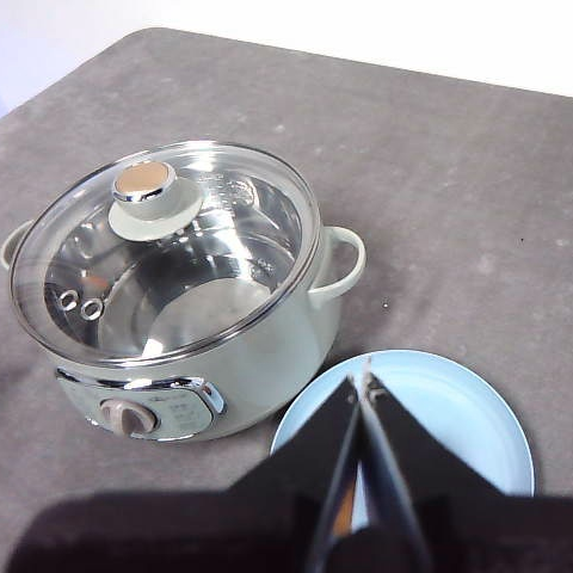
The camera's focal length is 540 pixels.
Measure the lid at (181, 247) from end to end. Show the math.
Actual span ≈ 23.8 cm
Endpoints: (15, 303), (315, 203)
Span in pixels = √((315 − 15)² + (303 − 203)²) = 316 px
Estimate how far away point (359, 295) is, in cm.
54.7
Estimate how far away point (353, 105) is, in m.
0.771
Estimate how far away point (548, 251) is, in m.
0.562
